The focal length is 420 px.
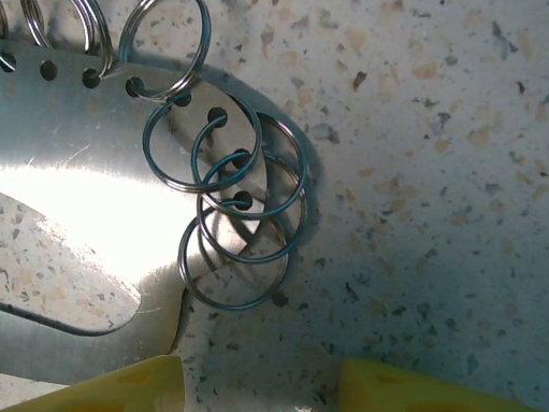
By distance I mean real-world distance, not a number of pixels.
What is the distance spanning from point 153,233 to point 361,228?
1.79 inches

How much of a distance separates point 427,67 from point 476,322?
52mm

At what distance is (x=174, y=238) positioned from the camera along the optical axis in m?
0.093

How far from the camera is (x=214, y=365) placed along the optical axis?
0.096 metres

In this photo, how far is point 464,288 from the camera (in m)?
0.086

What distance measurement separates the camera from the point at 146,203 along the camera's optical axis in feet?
0.302

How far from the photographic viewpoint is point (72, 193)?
3.73 inches

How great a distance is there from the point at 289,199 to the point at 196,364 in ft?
0.151

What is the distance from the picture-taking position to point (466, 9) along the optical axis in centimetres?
7.9

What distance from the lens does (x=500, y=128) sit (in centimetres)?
8.1

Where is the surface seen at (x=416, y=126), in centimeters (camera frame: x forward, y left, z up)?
(8.3, -2.7, 1.5)

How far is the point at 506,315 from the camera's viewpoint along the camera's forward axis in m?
0.086

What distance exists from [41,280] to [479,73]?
10.7 centimetres

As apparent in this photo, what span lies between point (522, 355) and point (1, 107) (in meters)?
0.125

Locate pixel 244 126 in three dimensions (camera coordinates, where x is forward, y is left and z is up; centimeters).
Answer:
(8.5, 0.6, 1.6)

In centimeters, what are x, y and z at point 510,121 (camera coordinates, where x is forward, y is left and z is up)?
(8.1, -4.4, 1.6)

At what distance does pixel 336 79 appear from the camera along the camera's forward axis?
3.32 inches

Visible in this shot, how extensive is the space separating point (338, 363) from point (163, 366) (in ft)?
0.124
